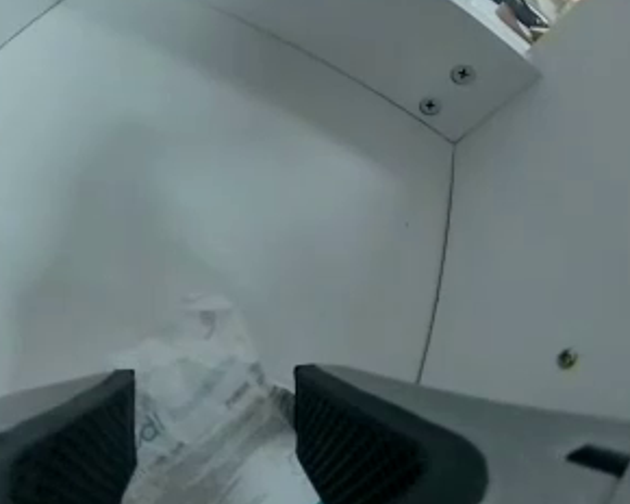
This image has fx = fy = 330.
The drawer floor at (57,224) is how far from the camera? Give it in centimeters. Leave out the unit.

10.9

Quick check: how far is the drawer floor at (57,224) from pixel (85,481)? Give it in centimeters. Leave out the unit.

10.1

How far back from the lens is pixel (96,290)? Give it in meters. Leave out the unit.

0.114

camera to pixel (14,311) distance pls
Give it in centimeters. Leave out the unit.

9.5

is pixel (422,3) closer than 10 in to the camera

Yes

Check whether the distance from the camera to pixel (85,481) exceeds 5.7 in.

No

